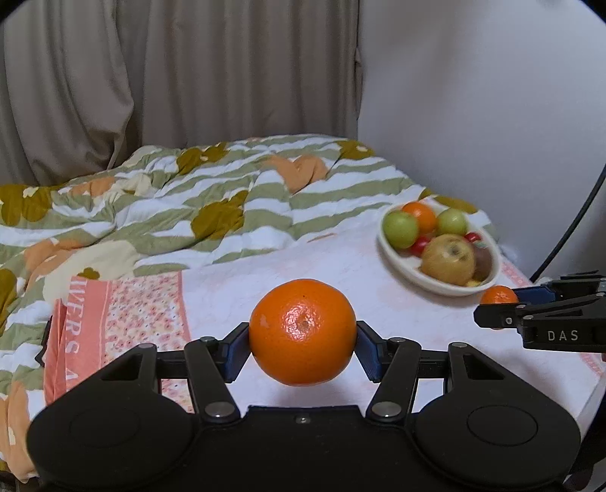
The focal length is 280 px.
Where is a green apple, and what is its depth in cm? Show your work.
Location: (400, 226)
Edges: (395, 211), (407, 248)
Size in the image = √((407 - 395)² + (248 - 211)²) = 39 px
Real size ≈ 5.2 cm
Distance = focal length × real size / size in the image = 280 × 5.2 / 39 = 37.3 cm
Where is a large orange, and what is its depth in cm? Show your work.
Location: (302, 328)
Edges: (248, 335), (356, 329)
Size in the image = √((356 - 248)² + (335 - 329)²) = 108 px
Real size ≈ 5.2 cm
Distance = focal length × real size / size in the image = 280 × 5.2 / 108 = 13.5 cm
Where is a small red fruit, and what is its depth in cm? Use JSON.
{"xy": [415, 246], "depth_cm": 37.2}
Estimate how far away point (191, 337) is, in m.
0.279
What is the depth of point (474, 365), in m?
0.084
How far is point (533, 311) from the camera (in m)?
0.130
